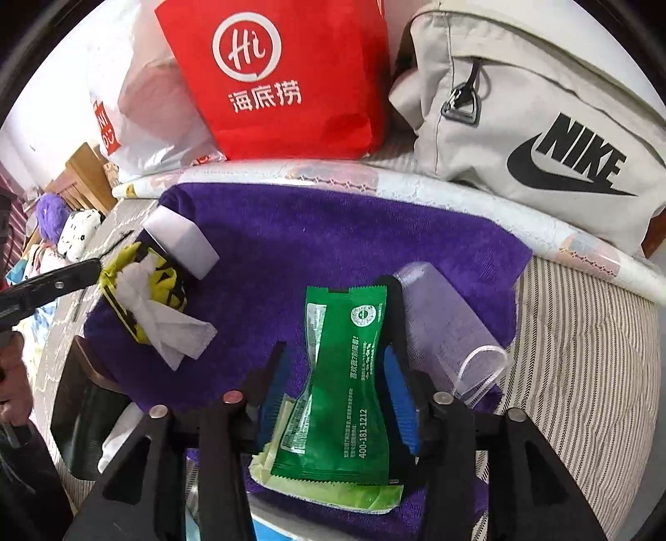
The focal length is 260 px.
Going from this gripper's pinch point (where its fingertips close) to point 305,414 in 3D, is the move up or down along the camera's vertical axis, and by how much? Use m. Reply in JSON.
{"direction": "down", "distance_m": 0.030}

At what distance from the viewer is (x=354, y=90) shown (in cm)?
18.8

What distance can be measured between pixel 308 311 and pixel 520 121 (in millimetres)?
216

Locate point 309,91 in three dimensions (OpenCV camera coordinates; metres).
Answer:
(-0.028, -0.186, 0.197)

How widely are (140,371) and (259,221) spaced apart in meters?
0.173

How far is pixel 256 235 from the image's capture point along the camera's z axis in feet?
0.743

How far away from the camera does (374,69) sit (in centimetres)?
17.8

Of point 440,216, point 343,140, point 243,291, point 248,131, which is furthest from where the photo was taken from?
point 248,131

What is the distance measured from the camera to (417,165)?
25.0cm

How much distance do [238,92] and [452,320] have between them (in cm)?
30.2

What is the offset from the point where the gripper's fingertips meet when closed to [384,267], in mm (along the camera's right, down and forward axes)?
(33, -48, 58)

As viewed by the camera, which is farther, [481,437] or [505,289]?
[505,289]

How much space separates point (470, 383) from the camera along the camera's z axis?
101 millimetres

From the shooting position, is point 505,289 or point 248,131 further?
point 248,131

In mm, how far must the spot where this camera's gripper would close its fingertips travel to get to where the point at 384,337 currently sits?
33

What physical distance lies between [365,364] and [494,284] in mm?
91

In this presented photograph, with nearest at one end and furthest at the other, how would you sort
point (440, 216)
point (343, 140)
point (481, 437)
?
point (481, 437) < point (440, 216) < point (343, 140)

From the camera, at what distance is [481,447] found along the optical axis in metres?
0.064

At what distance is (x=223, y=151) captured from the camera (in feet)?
1.013

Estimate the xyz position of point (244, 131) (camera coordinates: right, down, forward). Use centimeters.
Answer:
(-11.7, -18.9, 26.3)

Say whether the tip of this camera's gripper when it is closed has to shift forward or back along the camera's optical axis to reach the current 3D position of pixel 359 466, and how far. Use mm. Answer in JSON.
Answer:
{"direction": "back", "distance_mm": 35}

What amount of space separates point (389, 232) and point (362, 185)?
0.145 feet

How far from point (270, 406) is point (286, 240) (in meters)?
0.162

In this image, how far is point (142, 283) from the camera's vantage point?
0.147m

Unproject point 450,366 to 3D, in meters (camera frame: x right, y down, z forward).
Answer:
(0.056, 0.041, 0.114)

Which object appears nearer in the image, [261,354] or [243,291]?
[261,354]

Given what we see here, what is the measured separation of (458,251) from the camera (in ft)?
0.534
